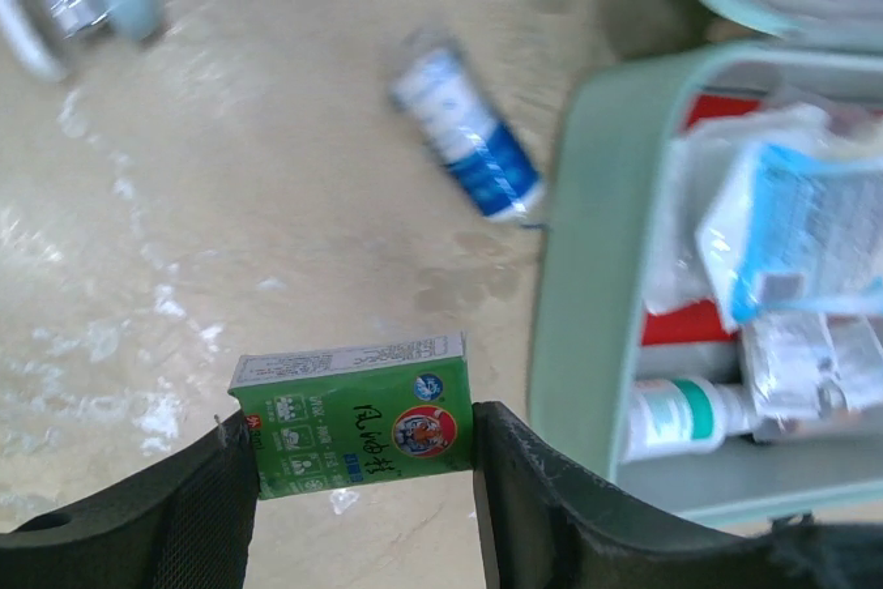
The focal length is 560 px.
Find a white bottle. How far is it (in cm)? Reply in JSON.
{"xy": [687, 412], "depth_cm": 30.4}
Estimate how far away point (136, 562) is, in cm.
7.5
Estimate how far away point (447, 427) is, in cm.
13.0
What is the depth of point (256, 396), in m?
0.126
